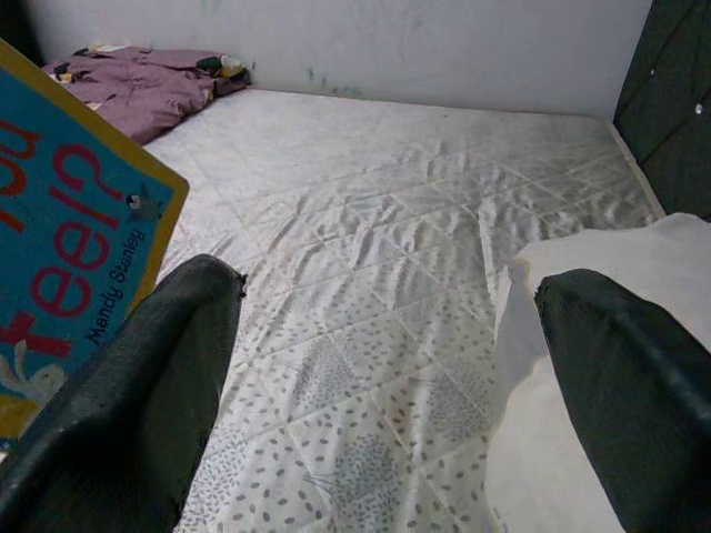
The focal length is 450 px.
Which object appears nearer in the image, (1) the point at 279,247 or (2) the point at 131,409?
(2) the point at 131,409

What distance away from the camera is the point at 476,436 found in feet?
1.575

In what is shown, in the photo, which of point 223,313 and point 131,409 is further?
point 223,313

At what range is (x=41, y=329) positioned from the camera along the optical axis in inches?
8.57

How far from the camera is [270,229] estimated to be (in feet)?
2.593

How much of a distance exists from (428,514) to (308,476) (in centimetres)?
11.7

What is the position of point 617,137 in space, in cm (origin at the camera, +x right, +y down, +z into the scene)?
(62.7, -30.0, 109.1)

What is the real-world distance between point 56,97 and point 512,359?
41.9 centimetres

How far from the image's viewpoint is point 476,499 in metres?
0.429

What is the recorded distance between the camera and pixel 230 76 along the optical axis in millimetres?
1370

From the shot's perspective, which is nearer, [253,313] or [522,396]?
[522,396]

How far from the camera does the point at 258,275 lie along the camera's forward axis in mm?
688

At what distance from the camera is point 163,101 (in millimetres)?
1212

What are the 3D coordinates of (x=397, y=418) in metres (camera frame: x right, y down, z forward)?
(0.046, 0.169, 0.496)

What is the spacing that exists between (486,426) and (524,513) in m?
0.177

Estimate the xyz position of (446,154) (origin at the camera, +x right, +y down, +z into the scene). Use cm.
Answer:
(20.6, -24.4, 103.4)

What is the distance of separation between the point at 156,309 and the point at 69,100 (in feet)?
0.728

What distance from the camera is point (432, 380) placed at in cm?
53.7

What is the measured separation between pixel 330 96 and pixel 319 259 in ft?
2.738

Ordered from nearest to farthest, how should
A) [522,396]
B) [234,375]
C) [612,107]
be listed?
[522,396]
[234,375]
[612,107]

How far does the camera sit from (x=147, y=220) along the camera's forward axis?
27.2cm

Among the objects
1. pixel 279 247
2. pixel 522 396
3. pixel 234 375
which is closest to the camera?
pixel 522 396

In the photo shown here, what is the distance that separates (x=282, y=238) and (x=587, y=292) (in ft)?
2.310
